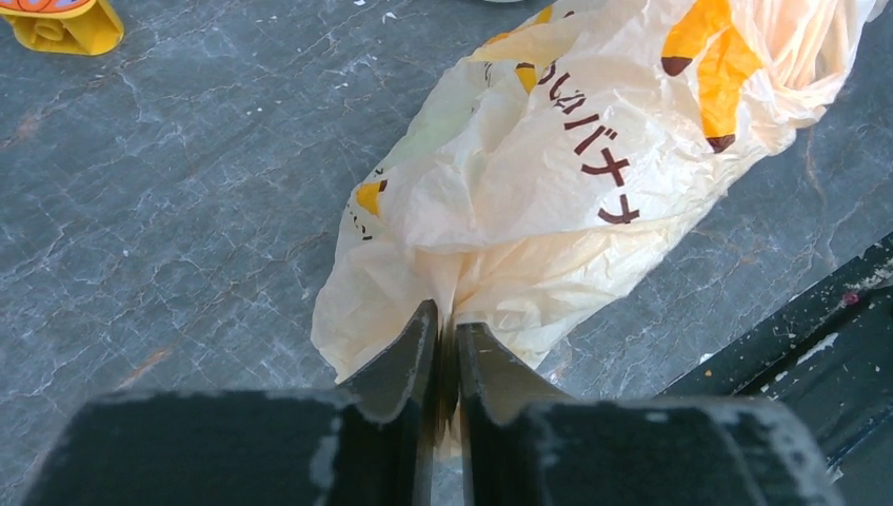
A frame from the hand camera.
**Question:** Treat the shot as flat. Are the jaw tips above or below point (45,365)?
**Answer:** Above.

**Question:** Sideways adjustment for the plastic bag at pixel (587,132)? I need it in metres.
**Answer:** 0.038 m to the right.

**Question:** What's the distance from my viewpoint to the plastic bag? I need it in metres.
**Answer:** About 0.122 m.

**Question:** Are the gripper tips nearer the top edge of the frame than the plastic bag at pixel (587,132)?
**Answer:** No.

